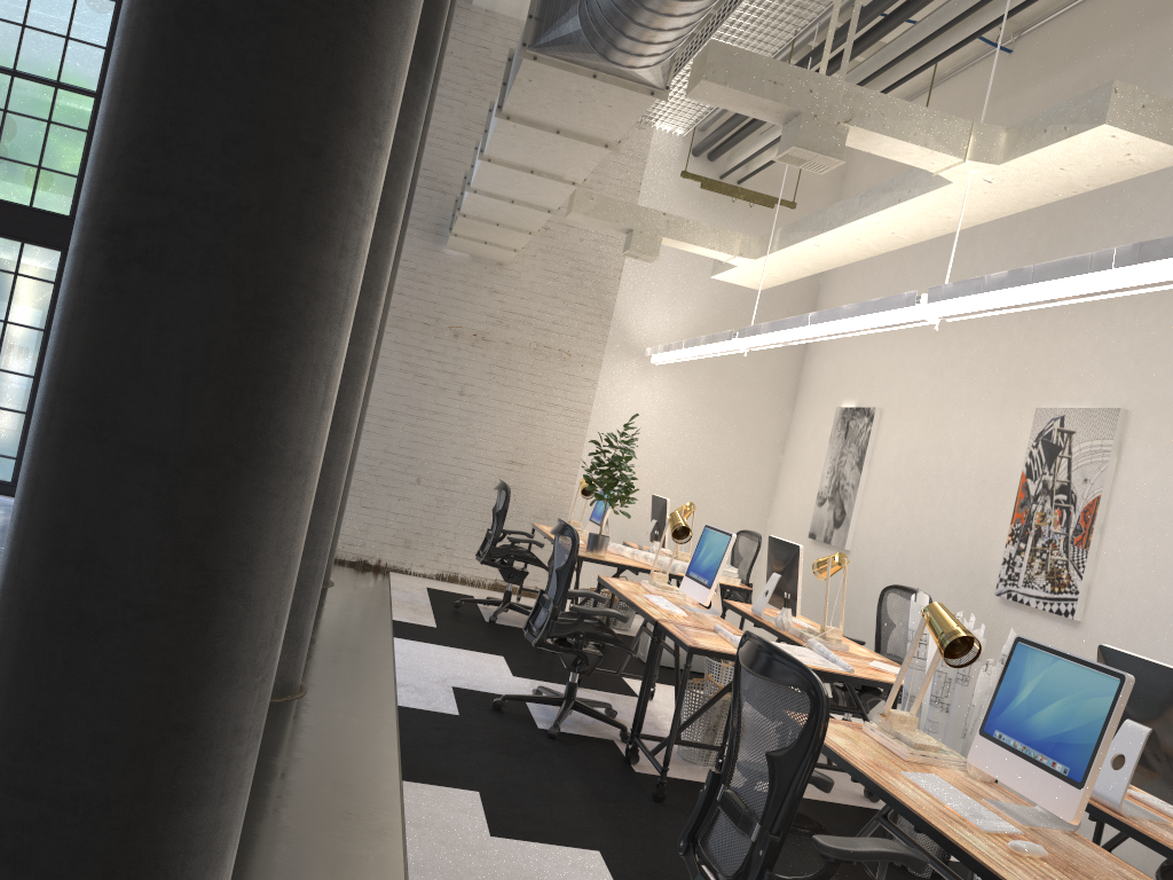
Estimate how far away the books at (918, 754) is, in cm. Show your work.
Opposite edges: (862, 729), (965, 764)
Actual size ~ 36.4 cm
Apparent size = sqrt((965 - 862)**2 + (764 - 729)**2) = 109 px
Focal length ~ 1020 px
Distance = focal length * actual size / apparent size = 1020 * 36.4 / 109 = 340.6 cm
